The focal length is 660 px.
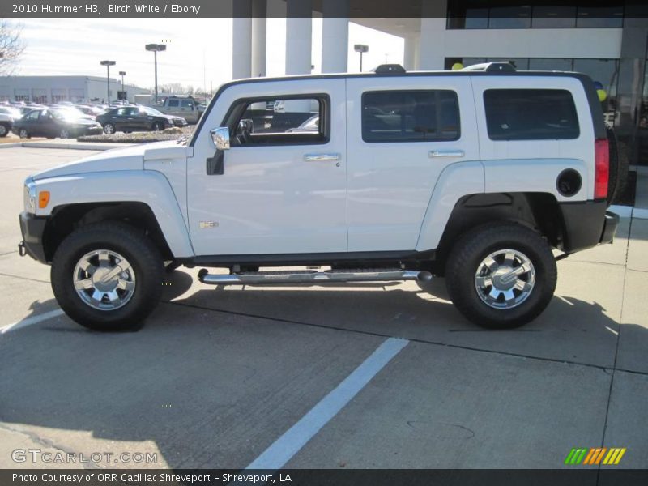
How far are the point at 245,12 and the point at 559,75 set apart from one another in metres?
23.9

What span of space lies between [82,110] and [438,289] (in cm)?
4529

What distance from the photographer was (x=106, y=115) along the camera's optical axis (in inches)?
1303

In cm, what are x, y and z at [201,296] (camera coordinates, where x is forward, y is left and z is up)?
(669, 125, -54)

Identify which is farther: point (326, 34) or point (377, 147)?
point (326, 34)

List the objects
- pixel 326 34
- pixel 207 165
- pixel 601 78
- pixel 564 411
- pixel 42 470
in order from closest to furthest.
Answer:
1. pixel 42 470
2. pixel 564 411
3. pixel 207 165
4. pixel 601 78
5. pixel 326 34

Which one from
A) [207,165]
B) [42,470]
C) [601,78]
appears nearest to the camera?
[42,470]

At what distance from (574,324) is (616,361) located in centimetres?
89

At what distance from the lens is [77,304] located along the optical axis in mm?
5504

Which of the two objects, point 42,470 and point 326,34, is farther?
point 326,34

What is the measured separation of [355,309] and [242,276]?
1291 mm

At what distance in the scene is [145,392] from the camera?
4430 mm

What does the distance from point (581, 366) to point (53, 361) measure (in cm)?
394

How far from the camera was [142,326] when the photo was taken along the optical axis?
5762mm

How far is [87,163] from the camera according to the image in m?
5.55

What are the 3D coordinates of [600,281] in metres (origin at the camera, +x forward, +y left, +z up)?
(7.31, -3.08, -0.43)

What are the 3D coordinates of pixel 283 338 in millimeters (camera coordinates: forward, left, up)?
(5457, 333, -796)

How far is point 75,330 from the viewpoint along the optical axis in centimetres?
565

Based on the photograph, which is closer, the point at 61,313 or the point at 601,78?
the point at 61,313

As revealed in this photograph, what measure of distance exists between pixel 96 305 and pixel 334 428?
264 centimetres

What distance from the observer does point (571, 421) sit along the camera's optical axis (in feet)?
13.2

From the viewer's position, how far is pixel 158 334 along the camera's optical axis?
5.56m

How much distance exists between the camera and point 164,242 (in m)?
5.77
